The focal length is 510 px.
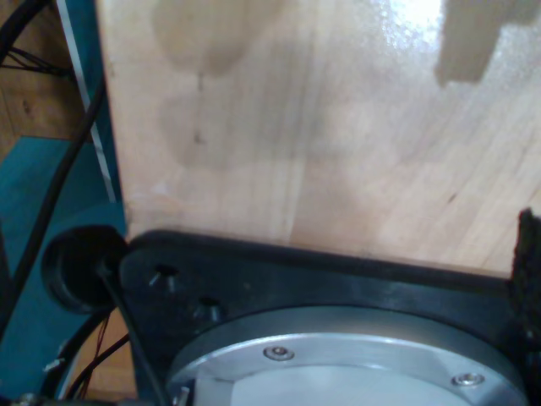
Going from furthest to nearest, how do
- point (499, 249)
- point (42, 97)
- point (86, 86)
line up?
1. point (42, 97)
2. point (86, 86)
3. point (499, 249)

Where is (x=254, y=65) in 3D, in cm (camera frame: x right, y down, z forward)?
(-0.3, -2.8, 10.2)

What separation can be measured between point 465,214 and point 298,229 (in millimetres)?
40

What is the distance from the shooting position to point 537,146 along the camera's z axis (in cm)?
10.9

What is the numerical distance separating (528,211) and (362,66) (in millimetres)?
57

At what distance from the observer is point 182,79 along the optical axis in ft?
0.346

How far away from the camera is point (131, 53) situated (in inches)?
4.04

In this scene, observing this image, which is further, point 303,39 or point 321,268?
point 321,268

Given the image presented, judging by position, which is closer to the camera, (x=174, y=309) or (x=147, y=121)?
(x=147, y=121)

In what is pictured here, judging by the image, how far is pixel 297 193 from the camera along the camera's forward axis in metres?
0.124

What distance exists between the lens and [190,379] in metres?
0.154

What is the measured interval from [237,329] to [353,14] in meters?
0.087

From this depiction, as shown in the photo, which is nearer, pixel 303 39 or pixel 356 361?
pixel 303 39

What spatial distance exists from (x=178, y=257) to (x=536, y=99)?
0.296 feet

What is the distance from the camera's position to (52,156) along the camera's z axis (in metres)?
1.195

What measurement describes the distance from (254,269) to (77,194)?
986 millimetres

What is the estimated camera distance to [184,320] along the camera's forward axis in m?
0.154

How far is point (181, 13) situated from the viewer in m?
0.096

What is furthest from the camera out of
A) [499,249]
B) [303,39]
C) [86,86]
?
[86,86]

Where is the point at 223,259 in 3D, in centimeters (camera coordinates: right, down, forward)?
(-1.2, 1.4, 13.4)

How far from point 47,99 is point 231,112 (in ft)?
4.043

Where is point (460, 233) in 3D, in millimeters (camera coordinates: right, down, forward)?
(48, 7, 129)

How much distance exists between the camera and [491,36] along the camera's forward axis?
0.308 ft
